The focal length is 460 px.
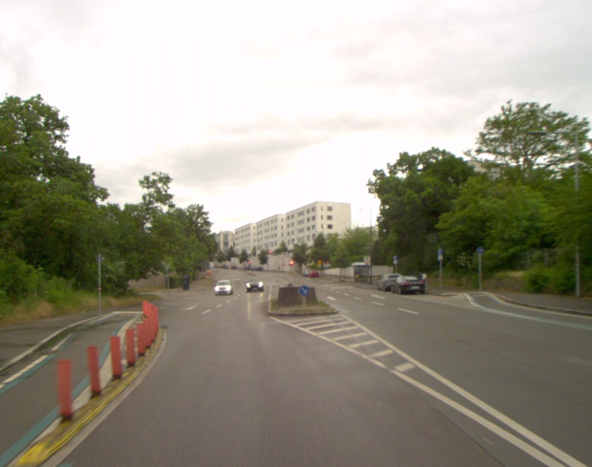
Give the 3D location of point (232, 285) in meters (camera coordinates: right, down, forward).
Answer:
(-6.93, 5.62, 48.42)

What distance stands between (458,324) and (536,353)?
5.47 meters

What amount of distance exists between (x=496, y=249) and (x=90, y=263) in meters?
28.3

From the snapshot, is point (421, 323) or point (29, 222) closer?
point (421, 323)

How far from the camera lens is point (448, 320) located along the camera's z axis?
1601 cm

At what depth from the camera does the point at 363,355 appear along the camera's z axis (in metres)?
9.45

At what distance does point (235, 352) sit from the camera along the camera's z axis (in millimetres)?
10243

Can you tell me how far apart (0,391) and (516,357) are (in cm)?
921

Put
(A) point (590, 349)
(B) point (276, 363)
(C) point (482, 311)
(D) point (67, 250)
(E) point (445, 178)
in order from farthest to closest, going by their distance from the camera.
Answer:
(E) point (445, 178), (D) point (67, 250), (C) point (482, 311), (A) point (590, 349), (B) point (276, 363)

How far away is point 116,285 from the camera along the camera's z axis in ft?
101

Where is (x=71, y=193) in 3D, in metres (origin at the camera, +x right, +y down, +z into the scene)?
(-13.24, -2.26, 26.67)

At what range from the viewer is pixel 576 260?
26256mm

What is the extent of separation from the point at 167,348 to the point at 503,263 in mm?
29452

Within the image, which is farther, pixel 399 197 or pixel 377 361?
pixel 399 197

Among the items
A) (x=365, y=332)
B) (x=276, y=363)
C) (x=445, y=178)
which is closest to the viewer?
(x=276, y=363)

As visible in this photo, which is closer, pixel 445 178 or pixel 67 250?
pixel 67 250

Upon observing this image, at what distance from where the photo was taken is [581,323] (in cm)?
1450

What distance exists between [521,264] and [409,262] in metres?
25.8

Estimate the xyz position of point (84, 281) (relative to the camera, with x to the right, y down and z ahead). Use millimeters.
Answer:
(-14002, 3232, 29396)

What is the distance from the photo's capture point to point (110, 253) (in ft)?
103

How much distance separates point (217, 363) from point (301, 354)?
6.08 feet

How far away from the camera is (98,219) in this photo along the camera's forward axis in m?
30.6

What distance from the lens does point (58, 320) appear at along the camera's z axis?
19347 millimetres
